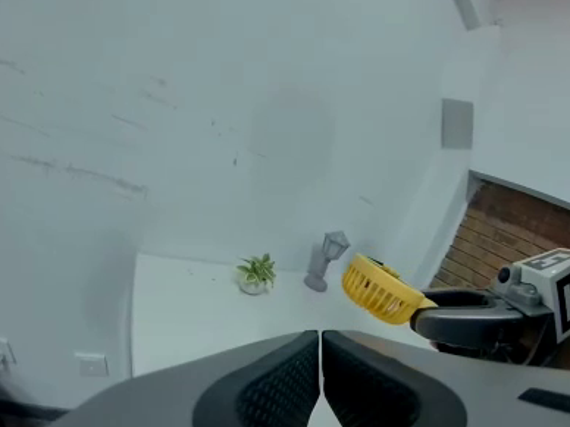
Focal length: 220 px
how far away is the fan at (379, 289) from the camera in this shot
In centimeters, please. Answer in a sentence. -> The distance between the lens and the fan at (379, 289) is 18.3 cm.
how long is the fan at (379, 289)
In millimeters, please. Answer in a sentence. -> At its longest, the fan at (379, 289) measures roughly 74 mm.
